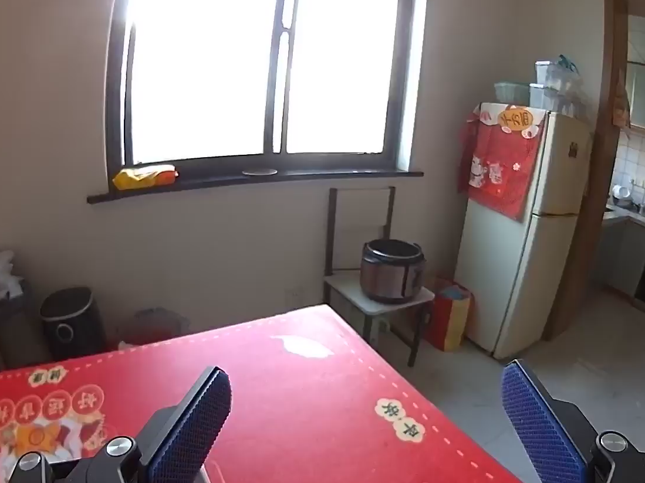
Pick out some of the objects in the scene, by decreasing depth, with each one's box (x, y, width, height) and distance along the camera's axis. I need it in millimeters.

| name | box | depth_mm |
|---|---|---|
| white refrigerator | [455, 113, 137, 245] | 1729 |
| white chair | [323, 186, 111, 180] | 1722 |
| metal frame chair | [323, 186, 111, 181] | 1706 |
| red refrigerator cover | [467, 103, 79, 117] | 1598 |
| clear plastic container | [494, 81, 35, 25] | 1586 |
| rice cooker | [360, 239, 66, 64] | 1461 |
| clear plastic container | [529, 84, 49, 33] | 1420 |
| clear plastic container | [535, 61, 45, 32] | 1356 |
| yellow plastic package | [112, 164, 66, 26] | 1145 |
| black trash can | [40, 286, 67, 74] | 933 |

